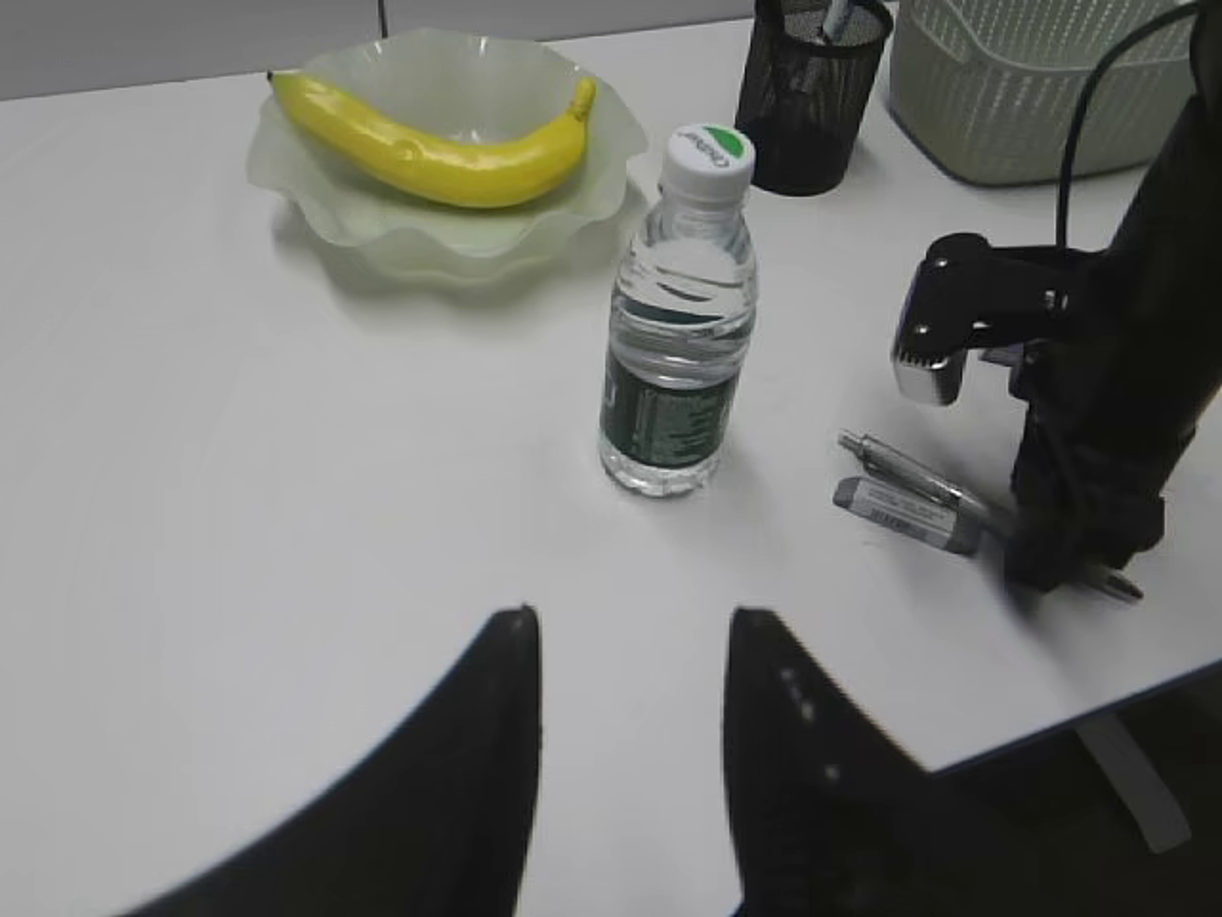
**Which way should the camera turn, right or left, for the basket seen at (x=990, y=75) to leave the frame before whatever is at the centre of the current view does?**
left

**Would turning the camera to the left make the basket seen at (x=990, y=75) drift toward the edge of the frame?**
yes

